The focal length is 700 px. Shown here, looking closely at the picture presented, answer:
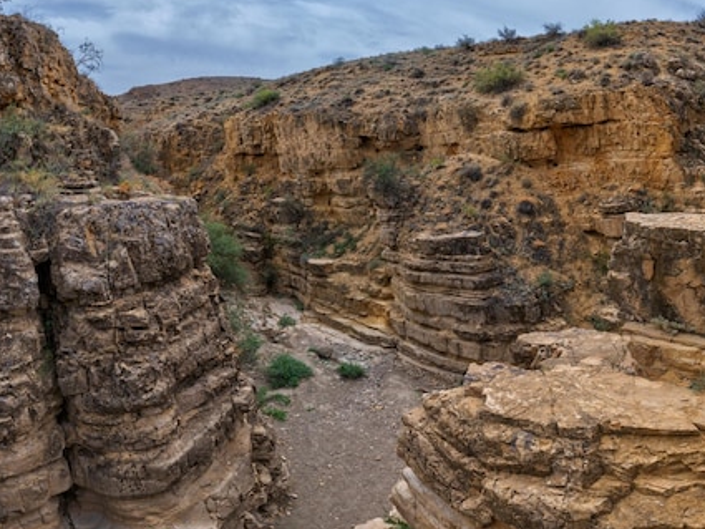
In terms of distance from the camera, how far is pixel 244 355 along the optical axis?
15819mm

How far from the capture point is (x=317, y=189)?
2192cm

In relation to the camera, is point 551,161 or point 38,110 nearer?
point 38,110

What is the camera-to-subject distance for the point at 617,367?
260 inches

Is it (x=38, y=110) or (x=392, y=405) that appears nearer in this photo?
(x=38, y=110)

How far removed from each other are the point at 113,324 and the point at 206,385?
1627 millimetres

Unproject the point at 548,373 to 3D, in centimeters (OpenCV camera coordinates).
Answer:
(176, 99, 633)

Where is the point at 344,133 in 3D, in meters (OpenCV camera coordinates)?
(-0.25, -3.94, 21.19)

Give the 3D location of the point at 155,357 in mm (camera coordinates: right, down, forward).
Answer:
(-2460, 1158, 8694)

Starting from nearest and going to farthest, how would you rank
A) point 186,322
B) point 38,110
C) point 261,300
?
point 186,322 < point 38,110 < point 261,300

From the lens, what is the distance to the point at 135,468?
27.4 feet

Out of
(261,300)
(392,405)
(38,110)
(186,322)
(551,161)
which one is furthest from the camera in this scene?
(261,300)

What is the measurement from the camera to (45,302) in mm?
8701

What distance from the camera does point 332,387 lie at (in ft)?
51.2

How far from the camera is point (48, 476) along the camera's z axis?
27.5 feet

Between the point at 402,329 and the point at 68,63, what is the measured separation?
9.31m

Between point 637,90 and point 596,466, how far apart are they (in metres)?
13.3

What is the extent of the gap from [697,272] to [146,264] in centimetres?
634

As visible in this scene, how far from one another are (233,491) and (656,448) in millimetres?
5765

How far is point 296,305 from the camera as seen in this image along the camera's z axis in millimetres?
21149

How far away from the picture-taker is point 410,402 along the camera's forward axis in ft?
48.7

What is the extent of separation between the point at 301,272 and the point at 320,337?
11.6 feet
